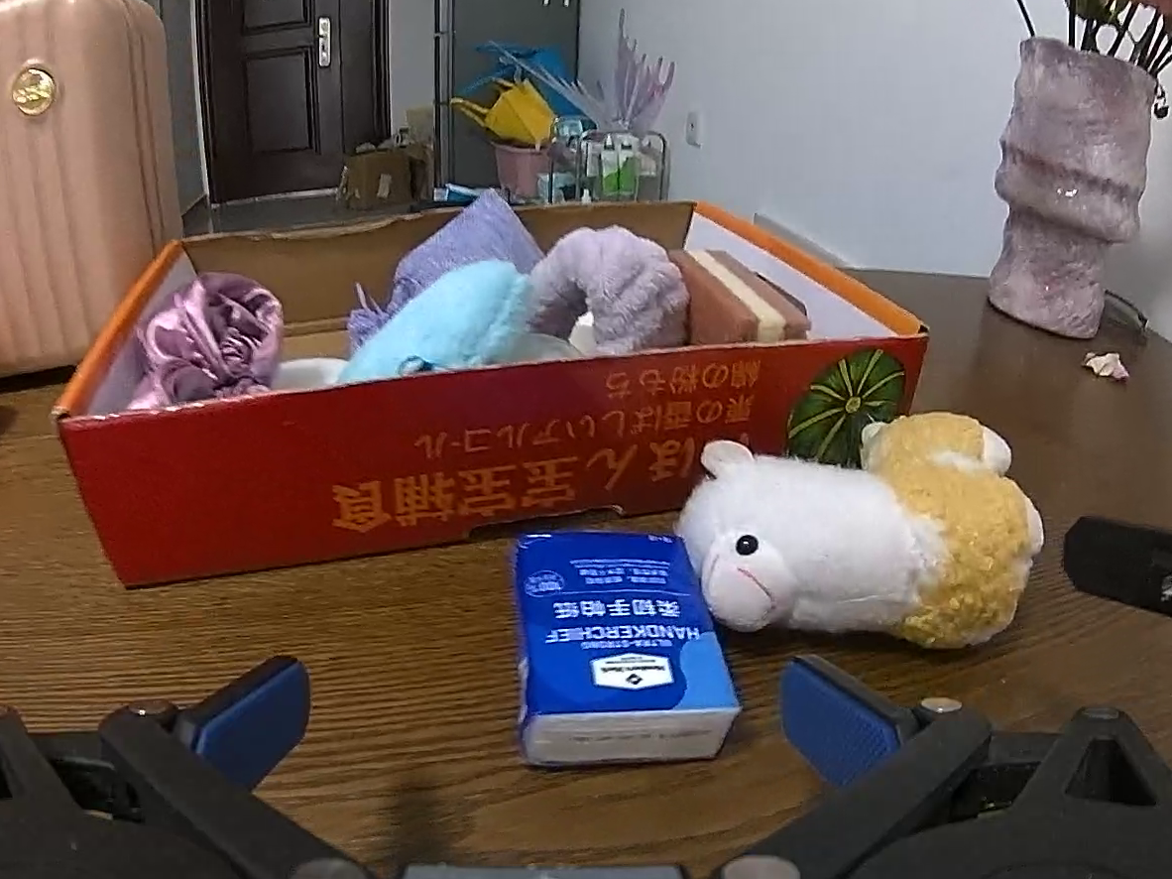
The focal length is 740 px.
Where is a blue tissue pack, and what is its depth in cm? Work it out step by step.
Position in the image: (620, 656)
Edge pixels: (520, 650), (719, 643)
Apparent span = √((719 − 520)² + (650 − 643)²) = 199 px
Real span ≈ 5.4 cm
Depth = focal length × real span ÷ apparent span = 740 × 5.4 ÷ 199 = 20.1 cm
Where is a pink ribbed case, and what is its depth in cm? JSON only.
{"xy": [14, 262], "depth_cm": 33.1}
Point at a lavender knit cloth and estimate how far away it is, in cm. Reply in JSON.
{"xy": [488, 230], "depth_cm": 39.7}
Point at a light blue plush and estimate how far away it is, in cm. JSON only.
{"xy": [471, 315], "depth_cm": 23.9}
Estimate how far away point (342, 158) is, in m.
4.27
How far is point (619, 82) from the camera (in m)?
2.18
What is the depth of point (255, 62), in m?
3.78
